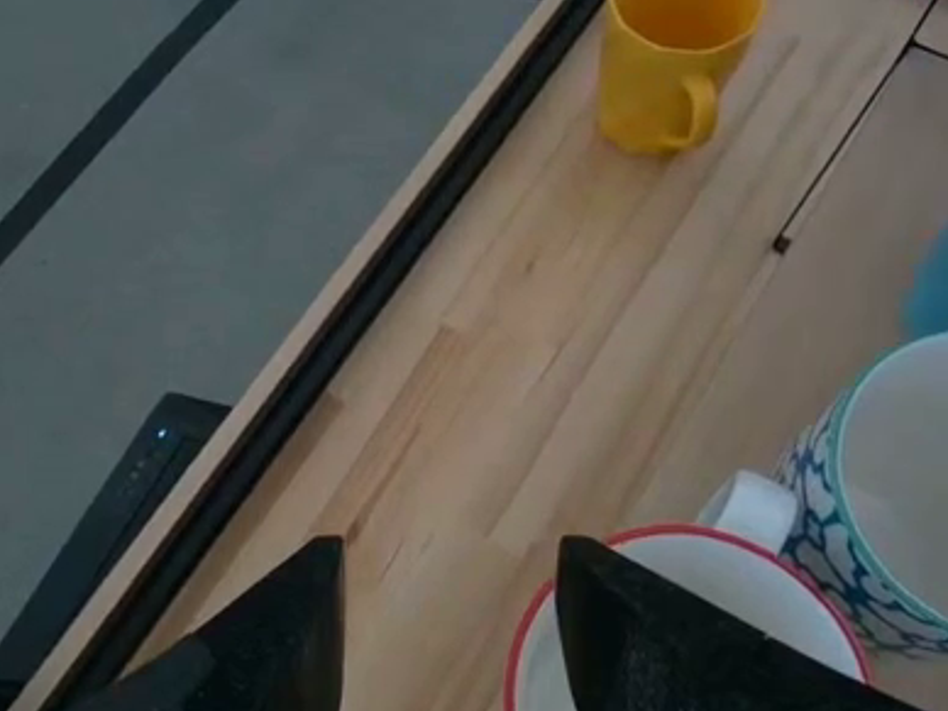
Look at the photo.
> How far to go forward till I'm level with the orange-yellow mug seen at <675, 54>?
about 14.9 inches
> Would you say the red-rimmed mug seen at <546, 704> is less than 2 inches from the gripper's fingertips?
no
> Lateral shift needed to align the end effector with the orange-yellow mug seen at <675, 54>?
right by 5.6 inches
